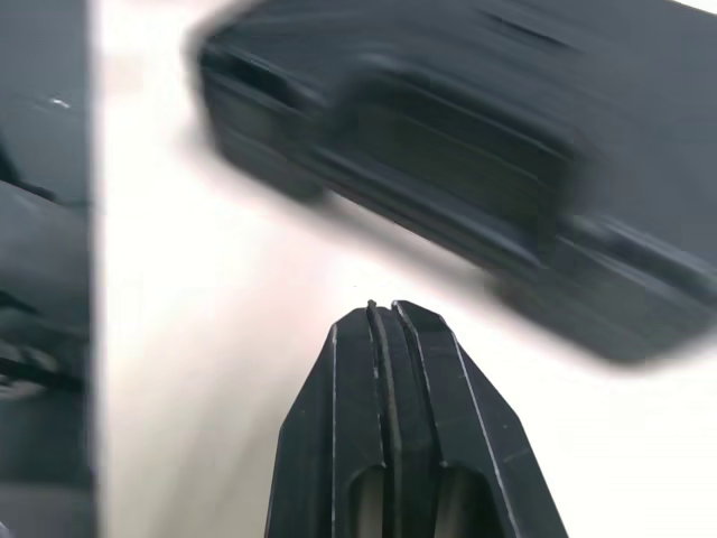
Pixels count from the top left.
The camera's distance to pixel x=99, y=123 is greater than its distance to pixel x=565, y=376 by 6cm.
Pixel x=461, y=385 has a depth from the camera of 7cm.
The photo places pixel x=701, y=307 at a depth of 15cm.
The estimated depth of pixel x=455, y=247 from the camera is 19cm.
